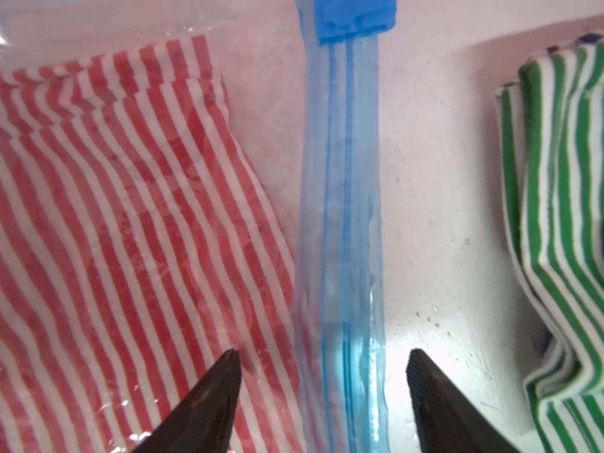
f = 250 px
> The spot at pixel (542, 28) — depth? [m] Format: JSON
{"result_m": 0.118}
> Under 0.2 m from the camera, the spot at pixel (190, 92)? Format: JSON
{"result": true}
> Range to the spot at pixel (518, 163)? [m] Format: JSON
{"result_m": 0.106}
> Let me know the depth of the spot at pixel (396, 102). [m] Format: JSON
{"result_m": 0.123}
> The spot at pixel (542, 28) to the spot at pixel (318, 327), how far? [m] Format: JSON
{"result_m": 0.180}
> What's the camera depth reading for the spot at pixel (522, 260)? [m] Format: JSON
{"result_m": 0.105}
